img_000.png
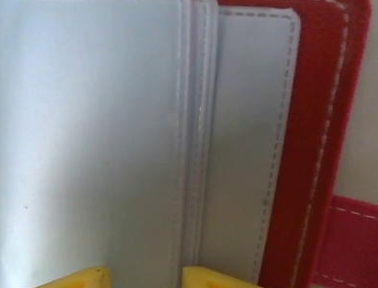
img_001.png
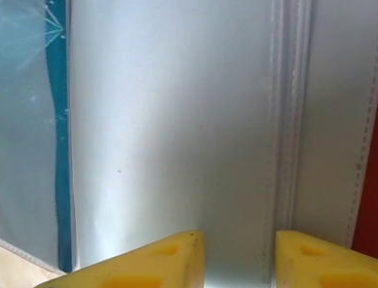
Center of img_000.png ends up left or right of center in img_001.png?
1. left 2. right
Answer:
2
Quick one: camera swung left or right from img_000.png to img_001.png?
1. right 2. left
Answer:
2
